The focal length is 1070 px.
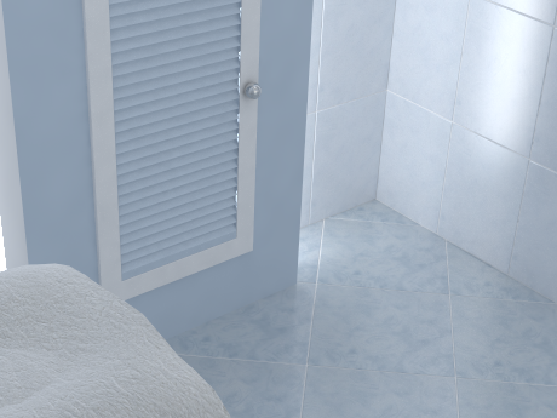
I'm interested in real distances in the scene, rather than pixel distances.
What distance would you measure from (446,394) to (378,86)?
36.4 inches

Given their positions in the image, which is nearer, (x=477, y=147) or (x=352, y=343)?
(x=352, y=343)

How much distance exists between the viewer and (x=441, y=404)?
2.27 m

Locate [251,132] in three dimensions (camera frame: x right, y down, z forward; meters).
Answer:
(-0.06, -0.16, 2.33)

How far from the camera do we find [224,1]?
2.15 metres

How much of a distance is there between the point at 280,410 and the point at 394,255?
701 mm

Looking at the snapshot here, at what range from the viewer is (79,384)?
617 mm

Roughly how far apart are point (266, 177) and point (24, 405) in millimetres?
1846

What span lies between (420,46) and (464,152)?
0.95 feet

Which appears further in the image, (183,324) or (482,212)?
(482,212)

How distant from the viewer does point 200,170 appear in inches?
90.4

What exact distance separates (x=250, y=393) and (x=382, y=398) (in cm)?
28

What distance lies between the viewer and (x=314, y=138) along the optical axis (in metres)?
2.79

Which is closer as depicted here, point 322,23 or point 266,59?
point 266,59

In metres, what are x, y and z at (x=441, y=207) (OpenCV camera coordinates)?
(0.44, 0.00, 2.85)

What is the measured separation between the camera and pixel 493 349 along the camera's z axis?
2.45 metres

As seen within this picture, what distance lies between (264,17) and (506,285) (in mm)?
957

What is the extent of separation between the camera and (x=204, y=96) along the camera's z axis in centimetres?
221

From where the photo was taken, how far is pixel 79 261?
2182 mm

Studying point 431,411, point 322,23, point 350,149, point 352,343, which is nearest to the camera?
point 431,411

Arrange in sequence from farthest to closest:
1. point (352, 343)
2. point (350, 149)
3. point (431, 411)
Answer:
point (350, 149)
point (352, 343)
point (431, 411)

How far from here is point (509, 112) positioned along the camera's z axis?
258cm

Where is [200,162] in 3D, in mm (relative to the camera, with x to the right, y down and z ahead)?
(-163, -96, 2285)
